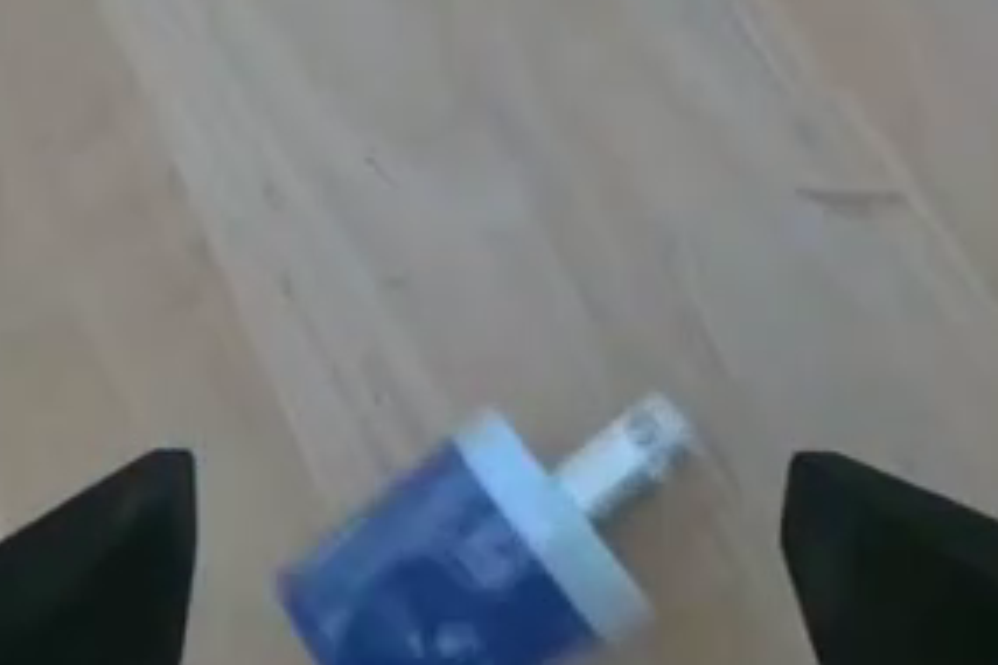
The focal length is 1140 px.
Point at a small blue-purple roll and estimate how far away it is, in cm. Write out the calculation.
Location: (463, 589)
Opposite edges: (437, 449), (573, 653)
Apparent size = √((573 − 437)² + (653 − 449)²) = 245 px
Real size ≈ 2.7 cm
Depth = focal length × real size ÷ apparent size = 1140 × 2.7 ÷ 245 = 12.6 cm
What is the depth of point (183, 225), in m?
0.177
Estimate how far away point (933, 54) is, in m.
0.158
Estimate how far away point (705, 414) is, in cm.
15.3
